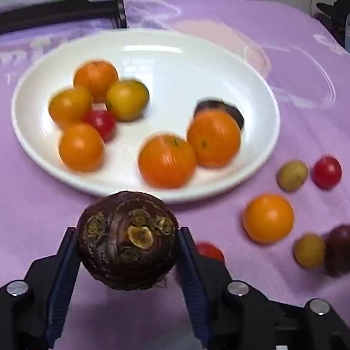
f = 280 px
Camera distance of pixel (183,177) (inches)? Maybe 7.9 in.
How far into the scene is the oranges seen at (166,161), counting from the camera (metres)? 0.195 m.
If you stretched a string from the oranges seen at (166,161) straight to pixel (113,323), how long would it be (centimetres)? Best guess: 11.5 cm.
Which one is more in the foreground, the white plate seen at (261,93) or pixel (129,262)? pixel (129,262)
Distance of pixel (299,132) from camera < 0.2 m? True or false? False
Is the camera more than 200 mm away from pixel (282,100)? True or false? True
